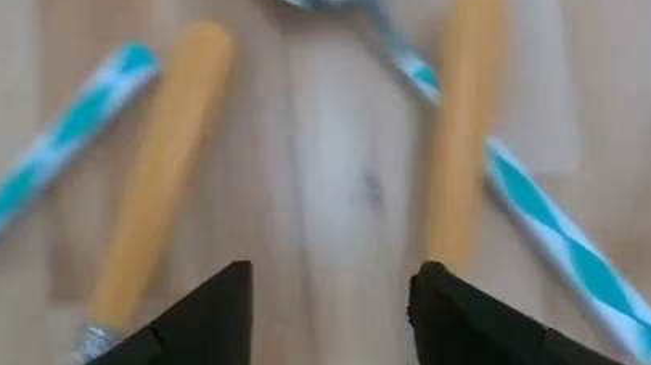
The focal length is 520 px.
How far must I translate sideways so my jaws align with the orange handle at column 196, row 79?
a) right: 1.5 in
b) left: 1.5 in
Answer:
b
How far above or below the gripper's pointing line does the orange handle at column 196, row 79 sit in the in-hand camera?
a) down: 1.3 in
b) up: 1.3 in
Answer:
b
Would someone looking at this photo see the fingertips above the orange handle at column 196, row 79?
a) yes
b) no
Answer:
b
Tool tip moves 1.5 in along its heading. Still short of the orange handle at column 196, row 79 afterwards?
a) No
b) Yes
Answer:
b
